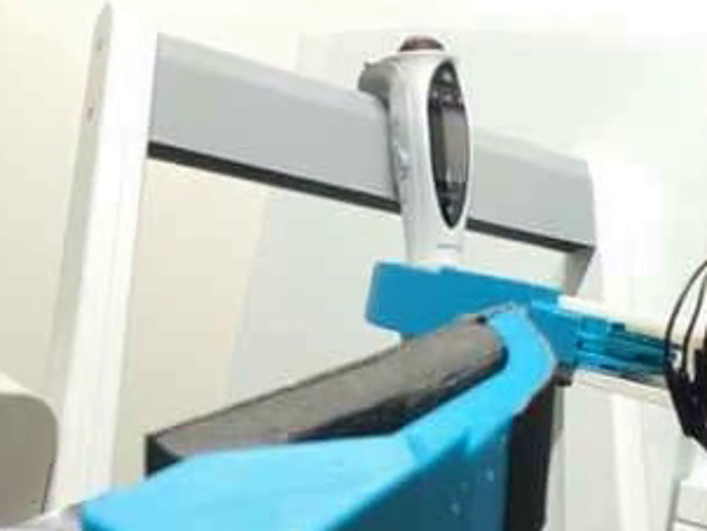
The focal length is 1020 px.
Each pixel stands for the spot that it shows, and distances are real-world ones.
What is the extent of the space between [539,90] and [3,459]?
0.389 meters

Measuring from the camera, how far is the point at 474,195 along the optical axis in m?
0.505

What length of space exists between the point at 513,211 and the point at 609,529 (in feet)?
0.539

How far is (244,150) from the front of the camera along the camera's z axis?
443mm

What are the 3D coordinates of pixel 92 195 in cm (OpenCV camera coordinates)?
(-10.0, -2.7, 39.6)

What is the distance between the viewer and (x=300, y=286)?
2.401ft

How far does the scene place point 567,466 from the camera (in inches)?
21.05

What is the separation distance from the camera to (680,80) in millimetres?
559

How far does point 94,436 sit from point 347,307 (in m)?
0.340

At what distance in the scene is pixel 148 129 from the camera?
0.415 meters

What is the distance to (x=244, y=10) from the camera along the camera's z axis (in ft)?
3.256

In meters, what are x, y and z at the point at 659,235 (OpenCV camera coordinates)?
(0.168, -0.017, 0.555)

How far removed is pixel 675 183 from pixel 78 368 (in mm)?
337

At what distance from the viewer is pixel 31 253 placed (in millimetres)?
919

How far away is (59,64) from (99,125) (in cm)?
55.2

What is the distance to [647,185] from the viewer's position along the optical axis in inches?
22.10

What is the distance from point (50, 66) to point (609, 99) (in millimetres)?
540

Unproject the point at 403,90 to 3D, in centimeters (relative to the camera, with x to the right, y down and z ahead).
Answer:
(2.4, -8.3, 47.8)
